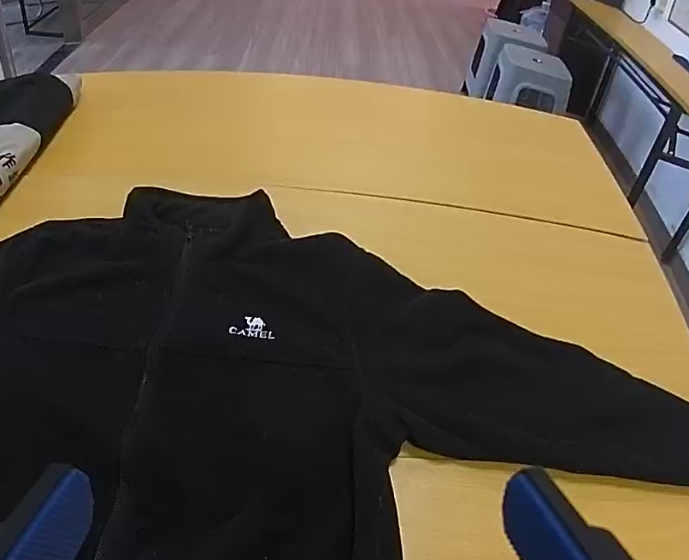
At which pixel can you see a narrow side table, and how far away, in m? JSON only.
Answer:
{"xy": [659, 72], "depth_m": 1.607}

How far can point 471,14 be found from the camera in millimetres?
3993

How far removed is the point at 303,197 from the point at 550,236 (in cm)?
36.1

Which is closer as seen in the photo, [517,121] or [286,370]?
[286,370]

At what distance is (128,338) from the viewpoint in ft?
1.687

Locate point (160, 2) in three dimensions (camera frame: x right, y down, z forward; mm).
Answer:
(-1450, -2328, 3720)

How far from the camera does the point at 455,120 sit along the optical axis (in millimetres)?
939

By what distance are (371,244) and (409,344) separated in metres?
0.165

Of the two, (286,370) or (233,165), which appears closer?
(286,370)

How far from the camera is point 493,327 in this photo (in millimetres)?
576

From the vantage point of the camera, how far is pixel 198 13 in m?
3.497

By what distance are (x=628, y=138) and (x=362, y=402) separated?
8.319 feet

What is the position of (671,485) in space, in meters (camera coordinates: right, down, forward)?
(0.367, 0.214, 0.466)

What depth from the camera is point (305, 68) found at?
2.853 metres

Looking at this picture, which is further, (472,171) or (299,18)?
(299,18)

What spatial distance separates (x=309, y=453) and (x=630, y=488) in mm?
341

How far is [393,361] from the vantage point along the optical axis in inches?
20.97

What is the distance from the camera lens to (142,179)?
2.358 feet
